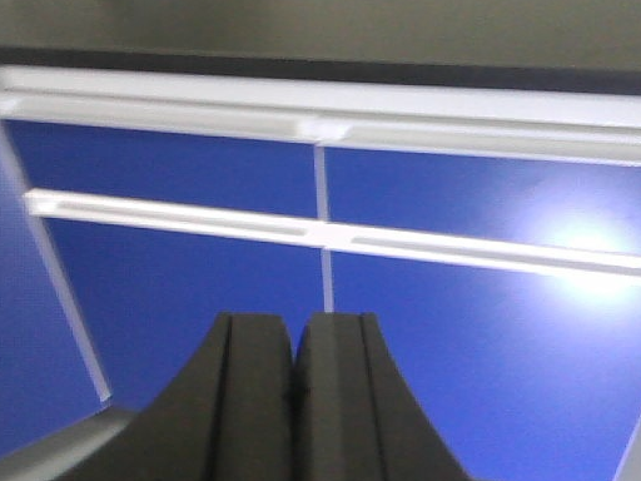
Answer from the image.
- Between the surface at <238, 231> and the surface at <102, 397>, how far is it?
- 47.4 cm.
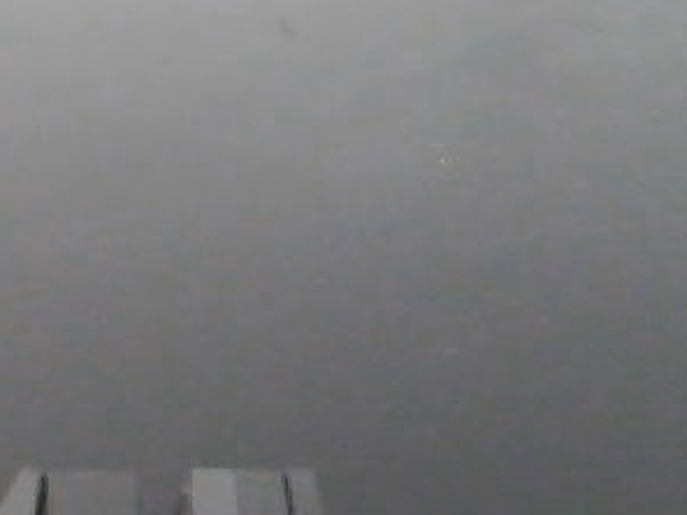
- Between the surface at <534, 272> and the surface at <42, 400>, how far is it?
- 16.4 cm.
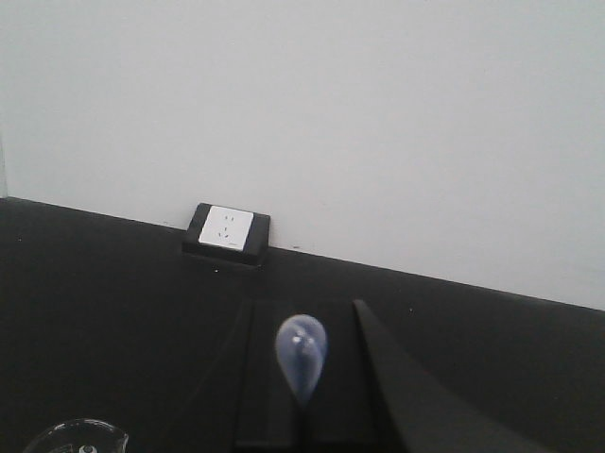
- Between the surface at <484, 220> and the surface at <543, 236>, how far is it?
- 10.4 cm.
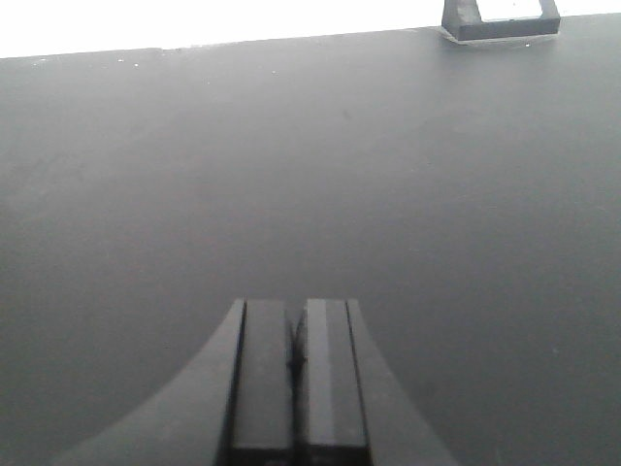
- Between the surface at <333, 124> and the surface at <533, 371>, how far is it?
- 33.7 cm.
